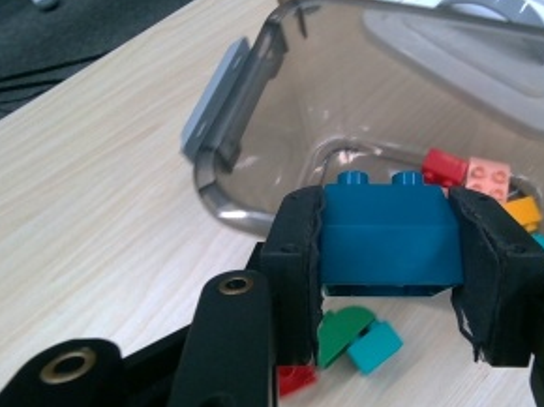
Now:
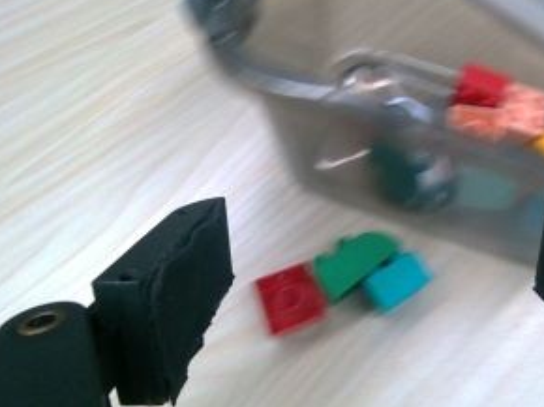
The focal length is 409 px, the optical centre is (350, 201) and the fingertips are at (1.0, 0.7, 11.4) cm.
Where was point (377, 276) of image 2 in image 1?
[358, 344]
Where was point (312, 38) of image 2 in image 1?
[291, 130]
